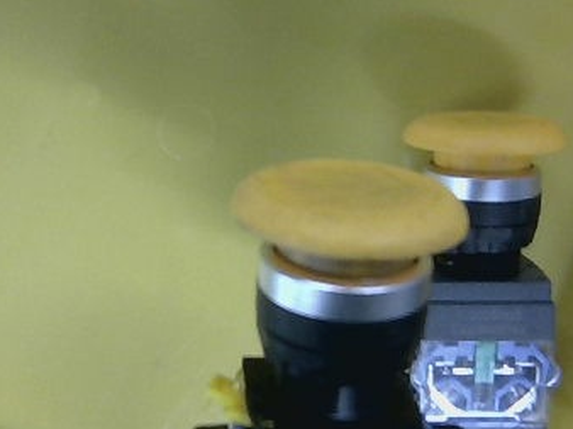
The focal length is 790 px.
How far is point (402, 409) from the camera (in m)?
0.14
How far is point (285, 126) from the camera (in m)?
0.22
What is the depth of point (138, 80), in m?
0.22
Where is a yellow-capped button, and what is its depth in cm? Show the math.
Pixel: (465, 141)
Endpoints: (407, 143), (565, 143)
Size in the image = 565 − 407 = 158 px
True size ≈ 3.6 cm
Depth = focal length × true size / size in the image = 790 × 3.6 / 158 = 18.0 cm
